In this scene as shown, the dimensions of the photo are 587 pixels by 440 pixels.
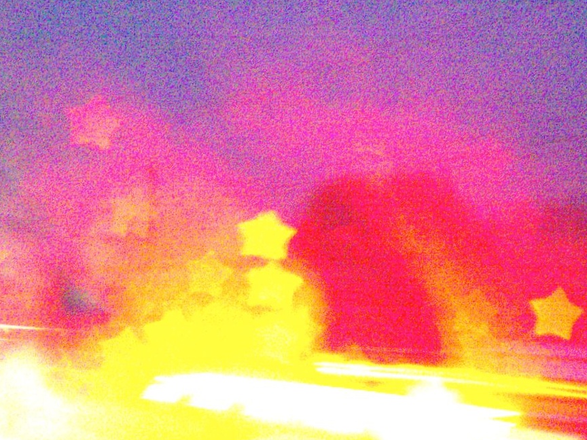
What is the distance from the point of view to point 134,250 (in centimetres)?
337

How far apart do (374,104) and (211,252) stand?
5.08ft

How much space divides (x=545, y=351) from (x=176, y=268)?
1894 mm

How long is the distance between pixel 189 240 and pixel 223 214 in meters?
0.27

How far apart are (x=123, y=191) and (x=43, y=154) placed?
1.36 ft

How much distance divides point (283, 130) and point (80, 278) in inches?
61.5

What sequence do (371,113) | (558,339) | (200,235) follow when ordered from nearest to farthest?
1. (371,113)
2. (558,339)
3. (200,235)

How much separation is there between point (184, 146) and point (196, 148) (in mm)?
151

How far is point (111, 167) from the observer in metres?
2.92

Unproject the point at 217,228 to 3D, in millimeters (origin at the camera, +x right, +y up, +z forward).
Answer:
(-358, -42, 3244)

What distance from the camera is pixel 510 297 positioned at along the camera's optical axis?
2.33m

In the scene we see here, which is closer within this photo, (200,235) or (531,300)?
(531,300)

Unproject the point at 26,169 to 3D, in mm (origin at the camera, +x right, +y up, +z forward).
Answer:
(-1184, 213, 3073)

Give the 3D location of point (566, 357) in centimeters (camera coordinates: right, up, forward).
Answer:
(87, -43, 212)

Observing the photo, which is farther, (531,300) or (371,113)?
(531,300)

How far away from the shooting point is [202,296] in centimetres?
335

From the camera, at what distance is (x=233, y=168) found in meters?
2.67

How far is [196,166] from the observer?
287 cm

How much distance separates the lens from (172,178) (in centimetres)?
295

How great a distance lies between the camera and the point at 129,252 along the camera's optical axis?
125 inches

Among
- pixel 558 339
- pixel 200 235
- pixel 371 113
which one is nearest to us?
pixel 371 113

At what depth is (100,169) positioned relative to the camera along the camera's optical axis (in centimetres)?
345
